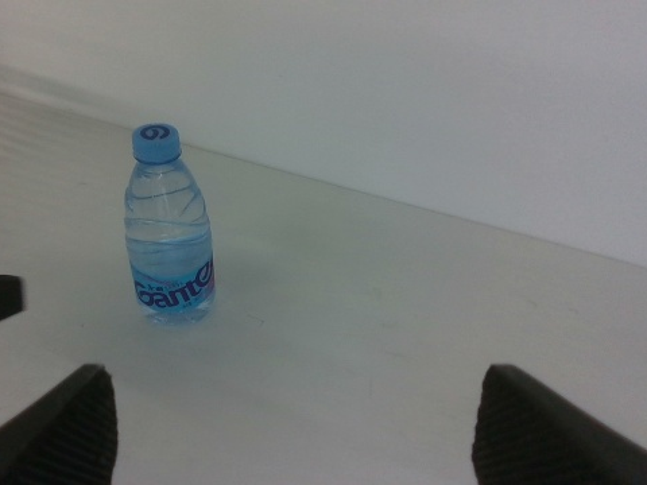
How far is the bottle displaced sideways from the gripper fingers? Best guess: 3.1 in to the left.
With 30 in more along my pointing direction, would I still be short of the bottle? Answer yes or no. No.
